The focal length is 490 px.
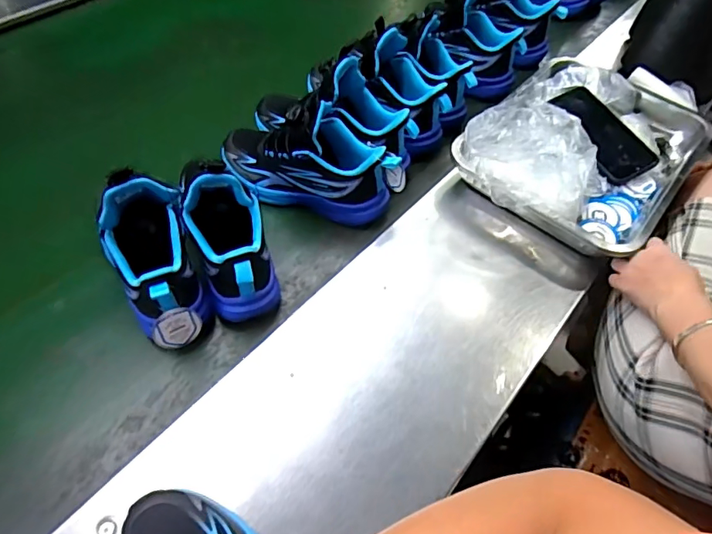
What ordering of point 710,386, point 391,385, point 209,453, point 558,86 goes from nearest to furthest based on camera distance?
1. point 710,386
2. point 209,453
3. point 391,385
4. point 558,86

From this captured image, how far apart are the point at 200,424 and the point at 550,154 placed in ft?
1.820

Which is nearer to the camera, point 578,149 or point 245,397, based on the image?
point 245,397

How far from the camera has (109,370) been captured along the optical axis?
1.742 feet

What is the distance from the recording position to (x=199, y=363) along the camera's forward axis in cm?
54.2

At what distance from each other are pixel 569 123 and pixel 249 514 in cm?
62.7

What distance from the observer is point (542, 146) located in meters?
0.675

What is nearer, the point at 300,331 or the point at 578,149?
the point at 300,331

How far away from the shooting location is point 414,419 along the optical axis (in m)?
0.490

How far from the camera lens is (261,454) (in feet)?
1.514

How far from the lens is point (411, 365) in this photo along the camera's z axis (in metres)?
0.523

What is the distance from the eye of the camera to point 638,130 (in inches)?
27.73

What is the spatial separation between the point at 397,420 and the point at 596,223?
14.37 inches

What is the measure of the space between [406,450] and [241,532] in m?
0.166

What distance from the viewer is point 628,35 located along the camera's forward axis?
94.7cm

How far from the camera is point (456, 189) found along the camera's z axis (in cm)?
69.4

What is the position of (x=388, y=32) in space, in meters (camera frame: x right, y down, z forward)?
(0.043, -0.316, 0.657)

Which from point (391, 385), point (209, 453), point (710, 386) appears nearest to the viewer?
point (710, 386)

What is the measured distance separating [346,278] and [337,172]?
133mm

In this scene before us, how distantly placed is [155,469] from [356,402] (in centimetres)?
19.7

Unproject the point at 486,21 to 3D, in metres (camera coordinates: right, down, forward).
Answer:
(0.212, -0.396, 0.792)

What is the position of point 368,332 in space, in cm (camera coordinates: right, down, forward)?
(1.4, 7.3, 54.0)
